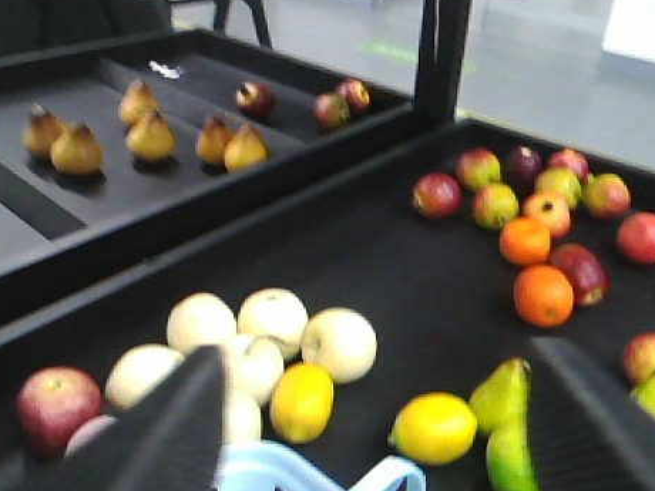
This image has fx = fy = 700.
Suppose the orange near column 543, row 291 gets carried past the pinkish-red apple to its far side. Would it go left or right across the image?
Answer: left
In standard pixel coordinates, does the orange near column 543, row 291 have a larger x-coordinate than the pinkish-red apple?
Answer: yes
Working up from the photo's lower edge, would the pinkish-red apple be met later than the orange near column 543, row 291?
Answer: no
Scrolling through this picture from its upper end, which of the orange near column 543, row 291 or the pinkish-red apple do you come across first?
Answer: the orange
